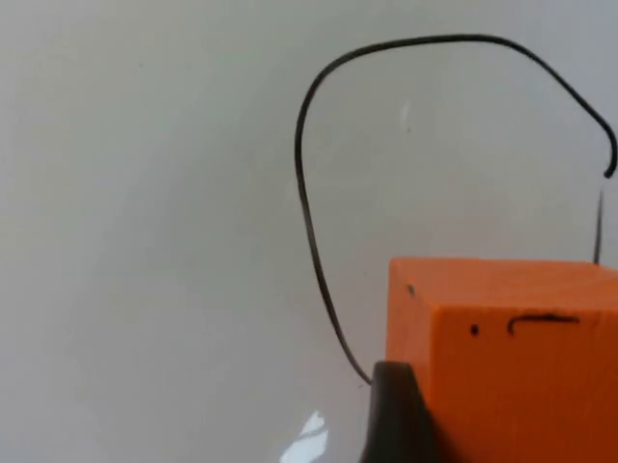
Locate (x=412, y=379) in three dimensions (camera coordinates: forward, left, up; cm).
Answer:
(10.7, -1.9, -2.4)

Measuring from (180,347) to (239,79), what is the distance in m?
0.079

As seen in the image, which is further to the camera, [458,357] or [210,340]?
[210,340]

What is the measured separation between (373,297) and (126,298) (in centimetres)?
7.1

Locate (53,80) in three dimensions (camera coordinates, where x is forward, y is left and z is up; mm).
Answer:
(167, 72, 47)

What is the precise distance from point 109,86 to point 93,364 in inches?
3.13

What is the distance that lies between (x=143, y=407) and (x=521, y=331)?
0.391 feet

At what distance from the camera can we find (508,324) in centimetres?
9.0

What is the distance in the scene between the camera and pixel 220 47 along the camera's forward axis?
0.167m

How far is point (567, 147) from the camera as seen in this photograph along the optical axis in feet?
0.550

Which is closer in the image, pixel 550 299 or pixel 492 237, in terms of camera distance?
pixel 550 299

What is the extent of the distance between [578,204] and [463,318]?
97 mm

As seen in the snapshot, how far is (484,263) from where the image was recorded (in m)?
0.147

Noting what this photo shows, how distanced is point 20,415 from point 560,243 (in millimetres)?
163

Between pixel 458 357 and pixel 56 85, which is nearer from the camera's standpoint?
pixel 458 357

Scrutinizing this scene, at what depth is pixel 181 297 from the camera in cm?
17.0

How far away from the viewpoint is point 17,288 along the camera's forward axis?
0.170 metres

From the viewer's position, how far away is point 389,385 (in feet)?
0.339

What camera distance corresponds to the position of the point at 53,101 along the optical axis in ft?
0.550

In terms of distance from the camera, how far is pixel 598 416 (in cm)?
8.9

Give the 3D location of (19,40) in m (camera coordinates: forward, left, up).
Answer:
(0.167, 0.081, 0.059)
